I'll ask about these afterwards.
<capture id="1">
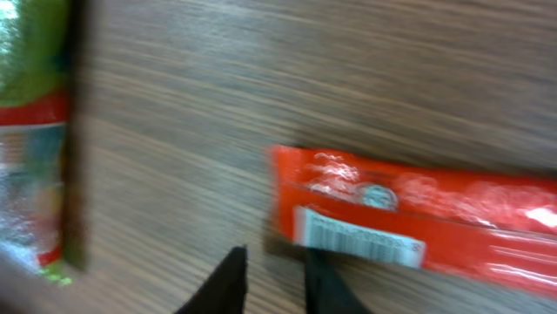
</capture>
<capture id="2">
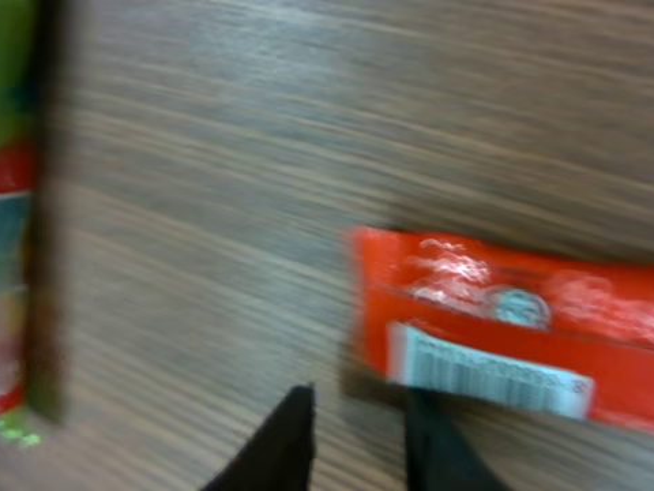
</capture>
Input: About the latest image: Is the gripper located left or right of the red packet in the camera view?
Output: Left.
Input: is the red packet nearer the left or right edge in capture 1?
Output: Right.
